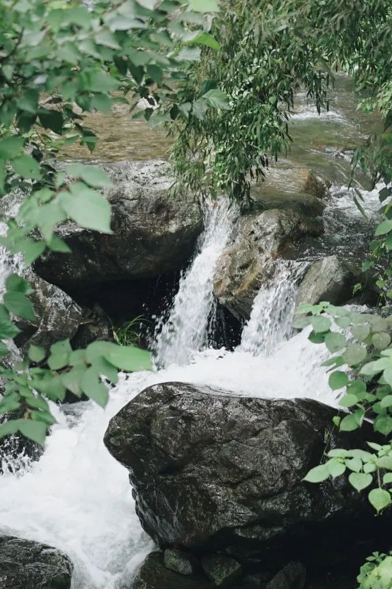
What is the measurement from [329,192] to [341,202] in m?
0.23

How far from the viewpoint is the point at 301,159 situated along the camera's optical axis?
10.8 metres

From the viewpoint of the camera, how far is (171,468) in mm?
6436

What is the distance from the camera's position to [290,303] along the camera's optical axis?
8075 mm

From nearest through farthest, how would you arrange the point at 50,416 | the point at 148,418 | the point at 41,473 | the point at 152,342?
the point at 50,416, the point at 148,418, the point at 41,473, the point at 152,342

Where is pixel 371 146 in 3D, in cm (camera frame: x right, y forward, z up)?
(119, 626, 100)

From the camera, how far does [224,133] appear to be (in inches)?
275

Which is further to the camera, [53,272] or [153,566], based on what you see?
[53,272]

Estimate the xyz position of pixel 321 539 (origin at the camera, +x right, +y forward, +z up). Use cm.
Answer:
(84, 643, -163)

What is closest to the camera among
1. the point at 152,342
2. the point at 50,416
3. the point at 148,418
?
the point at 50,416

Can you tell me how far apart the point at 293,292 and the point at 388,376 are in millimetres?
4441

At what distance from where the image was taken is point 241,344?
8427mm

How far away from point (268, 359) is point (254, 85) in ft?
8.04

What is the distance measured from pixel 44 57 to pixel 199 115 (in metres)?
1.01

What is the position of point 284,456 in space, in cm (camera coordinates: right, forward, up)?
(58, 621, -105)

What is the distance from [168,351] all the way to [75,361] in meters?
6.72

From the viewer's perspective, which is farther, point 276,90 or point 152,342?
point 152,342

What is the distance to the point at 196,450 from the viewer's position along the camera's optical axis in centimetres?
637

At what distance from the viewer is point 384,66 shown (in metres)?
5.85

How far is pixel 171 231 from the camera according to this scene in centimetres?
928

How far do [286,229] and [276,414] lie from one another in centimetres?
281

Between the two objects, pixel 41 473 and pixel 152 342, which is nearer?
pixel 41 473

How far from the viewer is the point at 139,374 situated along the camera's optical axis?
8.97 meters
